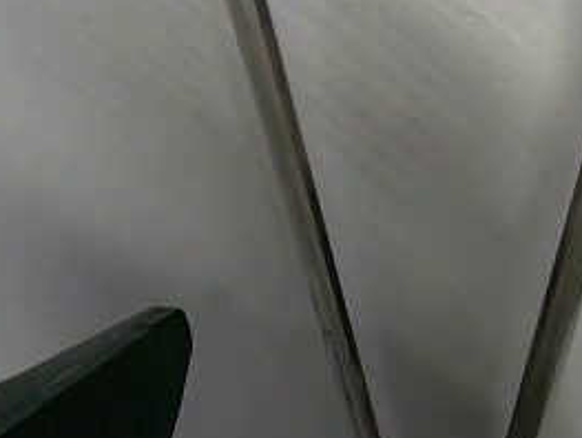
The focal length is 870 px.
- the point at 49,67 camera distance: 7 inches
- direct distance the point at 67,217–the point at 554,204: 4 inches
- the point at 277,213 distance from lens: 7 inches
- the point at 67,217 observed depth: 8 inches
- the point at 144,120 depth from viewpoint: 7 inches
